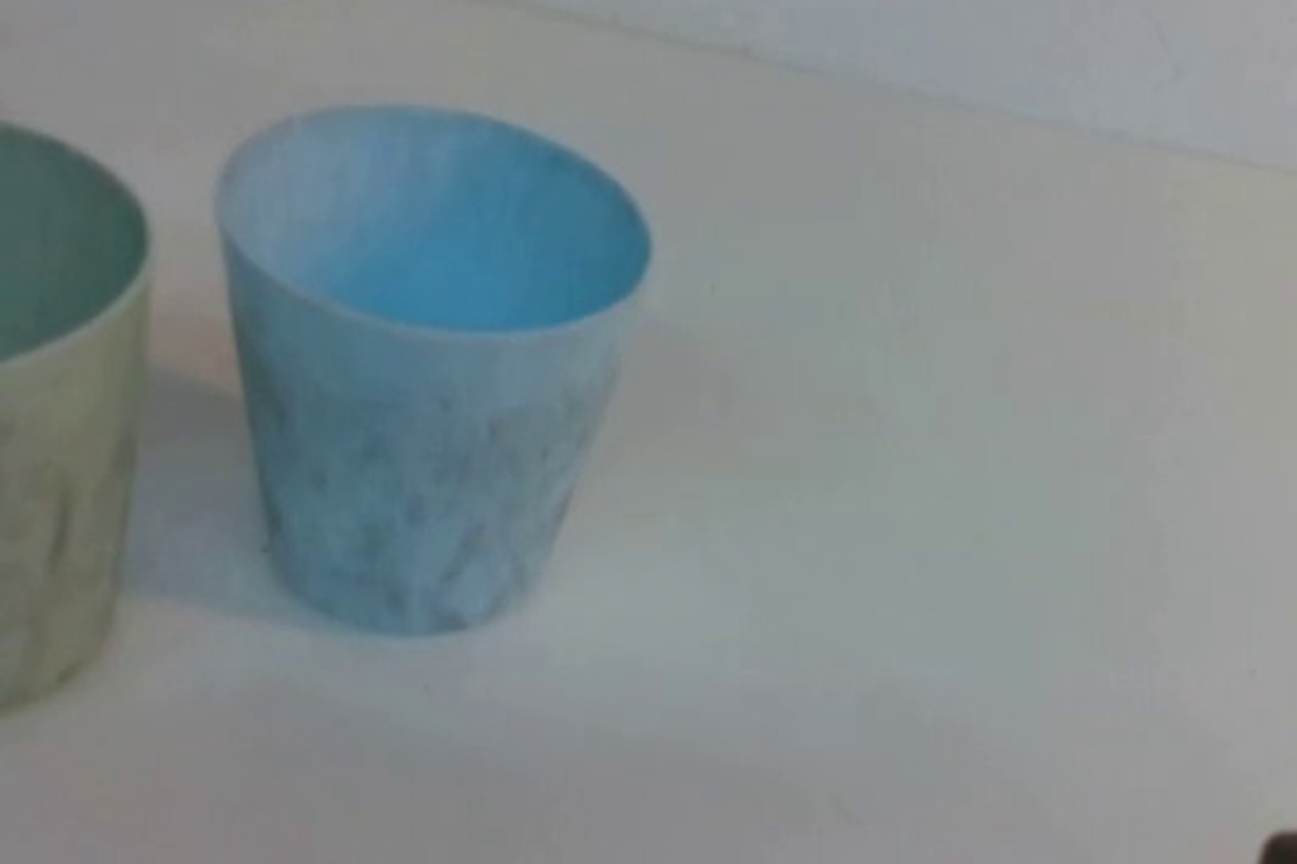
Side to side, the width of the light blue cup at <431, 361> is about 67 mm.
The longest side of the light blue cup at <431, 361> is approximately 99 mm.
